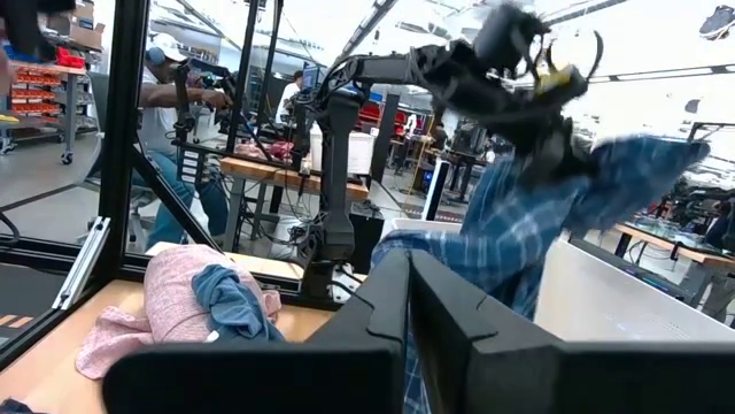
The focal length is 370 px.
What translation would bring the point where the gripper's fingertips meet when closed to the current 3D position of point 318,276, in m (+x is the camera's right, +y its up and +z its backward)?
(-0.107, -0.113, -0.601)

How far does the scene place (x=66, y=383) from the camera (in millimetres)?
417

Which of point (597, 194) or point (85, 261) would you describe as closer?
point (597, 194)

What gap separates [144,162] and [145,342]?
32.4 centimetres

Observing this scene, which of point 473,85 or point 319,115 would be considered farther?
point 319,115

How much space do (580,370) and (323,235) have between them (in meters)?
0.649

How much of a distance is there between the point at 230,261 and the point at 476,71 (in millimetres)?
451

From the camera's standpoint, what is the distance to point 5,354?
0.437 meters

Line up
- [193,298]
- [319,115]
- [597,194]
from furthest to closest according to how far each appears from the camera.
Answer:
[319,115] > [193,298] > [597,194]

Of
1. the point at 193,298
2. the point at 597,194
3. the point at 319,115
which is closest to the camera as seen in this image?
the point at 597,194

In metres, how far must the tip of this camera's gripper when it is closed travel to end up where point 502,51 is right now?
0.394

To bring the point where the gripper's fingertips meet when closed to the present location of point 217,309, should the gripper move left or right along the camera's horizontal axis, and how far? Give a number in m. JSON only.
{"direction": "left", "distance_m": 0.210}

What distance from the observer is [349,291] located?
2.412ft

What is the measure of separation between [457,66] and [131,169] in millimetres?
571

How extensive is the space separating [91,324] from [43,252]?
28.5cm

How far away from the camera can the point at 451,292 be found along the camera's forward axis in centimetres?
7.6

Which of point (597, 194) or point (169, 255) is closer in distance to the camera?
point (597, 194)

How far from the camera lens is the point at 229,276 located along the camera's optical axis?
1.722ft

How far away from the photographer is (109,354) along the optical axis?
466 millimetres

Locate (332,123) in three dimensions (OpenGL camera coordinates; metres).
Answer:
(-0.068, 0.154, -0.685)

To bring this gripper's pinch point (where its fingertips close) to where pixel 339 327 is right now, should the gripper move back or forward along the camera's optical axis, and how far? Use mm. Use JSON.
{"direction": "back", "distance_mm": 47}

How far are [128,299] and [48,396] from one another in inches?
8.73

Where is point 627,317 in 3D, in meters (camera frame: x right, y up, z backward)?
(0.335, -0.143, -0.477)

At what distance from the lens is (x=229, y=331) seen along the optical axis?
46.9 cm

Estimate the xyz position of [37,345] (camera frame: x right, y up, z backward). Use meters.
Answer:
(-0.422, -0.175, -0.468)

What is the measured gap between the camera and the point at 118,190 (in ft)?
2.089

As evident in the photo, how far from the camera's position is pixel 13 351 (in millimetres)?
443
